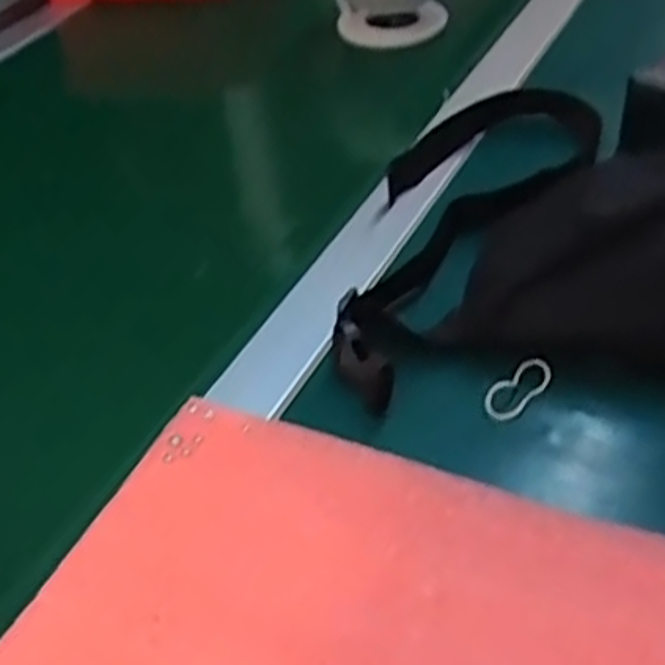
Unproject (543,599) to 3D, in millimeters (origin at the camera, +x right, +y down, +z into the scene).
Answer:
(81, 102, 356)

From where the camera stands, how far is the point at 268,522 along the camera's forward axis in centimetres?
38.2

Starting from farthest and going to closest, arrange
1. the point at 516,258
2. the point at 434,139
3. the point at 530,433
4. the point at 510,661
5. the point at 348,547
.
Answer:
the point at 434,139, the point at 516,258, the point at 530,433, the point at 348,547, the point at 510,661

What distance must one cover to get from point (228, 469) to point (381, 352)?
9.6 centimetres

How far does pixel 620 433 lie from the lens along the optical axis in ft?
1.402

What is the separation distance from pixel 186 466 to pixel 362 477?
0.080 m

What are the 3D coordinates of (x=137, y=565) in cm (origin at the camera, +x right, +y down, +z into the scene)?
(-8.0, 9.5, 37.6)

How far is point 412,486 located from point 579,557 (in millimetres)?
73

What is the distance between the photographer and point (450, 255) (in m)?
0.537

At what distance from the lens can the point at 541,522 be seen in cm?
38.0

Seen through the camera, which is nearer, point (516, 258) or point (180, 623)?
point (180, 623)

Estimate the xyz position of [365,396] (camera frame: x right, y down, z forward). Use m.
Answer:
(0.016, 0.031, 0.446)

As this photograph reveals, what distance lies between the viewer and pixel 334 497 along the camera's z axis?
39.1 cm

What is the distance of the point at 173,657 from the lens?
344 mm

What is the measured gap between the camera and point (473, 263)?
0.517 metres

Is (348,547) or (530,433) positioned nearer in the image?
(348,547)

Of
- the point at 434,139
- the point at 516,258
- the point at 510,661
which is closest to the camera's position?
the point at 510,661

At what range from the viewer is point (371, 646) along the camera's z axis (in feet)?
1.118

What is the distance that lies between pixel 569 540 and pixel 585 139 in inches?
13.72

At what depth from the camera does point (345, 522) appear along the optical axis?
37.9cm

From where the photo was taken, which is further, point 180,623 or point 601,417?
point 601,417

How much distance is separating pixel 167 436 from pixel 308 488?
7.7 centimetres

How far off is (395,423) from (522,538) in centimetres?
9.1
